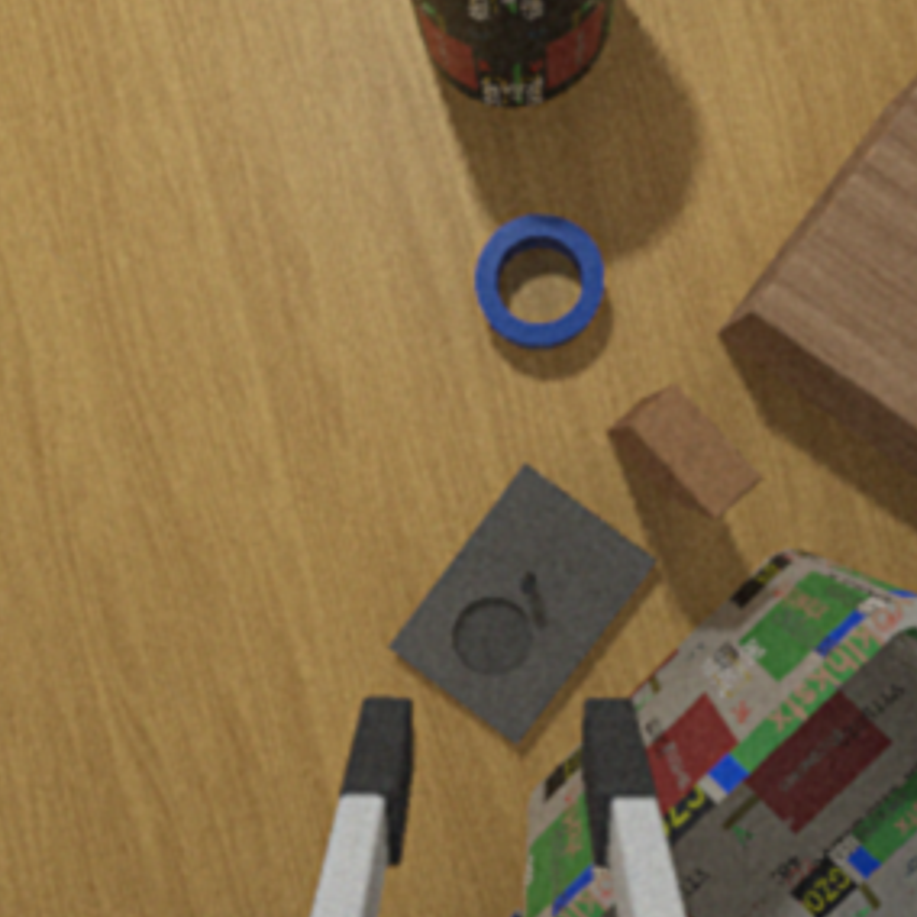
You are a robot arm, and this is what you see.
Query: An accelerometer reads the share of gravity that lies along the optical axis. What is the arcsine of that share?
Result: 84°
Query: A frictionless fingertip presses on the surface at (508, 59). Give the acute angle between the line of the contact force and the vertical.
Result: 90°
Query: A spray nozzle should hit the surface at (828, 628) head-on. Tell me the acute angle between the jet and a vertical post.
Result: 90°
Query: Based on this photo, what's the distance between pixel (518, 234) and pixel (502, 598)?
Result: 5 inches
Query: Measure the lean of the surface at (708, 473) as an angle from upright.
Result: 89°
